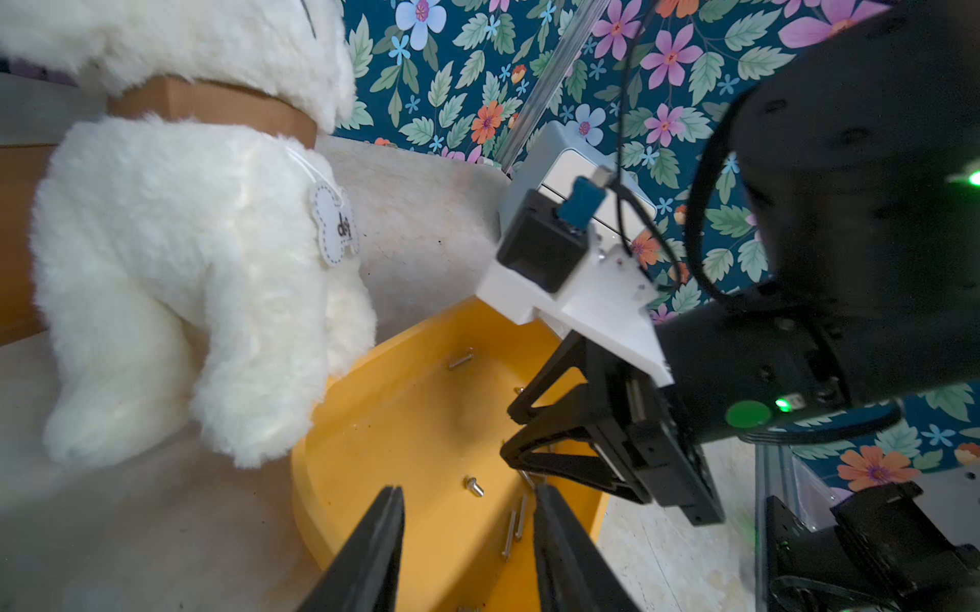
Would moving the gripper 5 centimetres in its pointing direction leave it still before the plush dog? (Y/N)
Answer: Y.
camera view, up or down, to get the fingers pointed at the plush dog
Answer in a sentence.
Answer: In image space, the end effector points at the plush dog after moving up.
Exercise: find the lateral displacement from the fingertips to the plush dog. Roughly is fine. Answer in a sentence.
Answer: To be in line with the plush dog, the fingertips should slide 12 centimetres to the left.
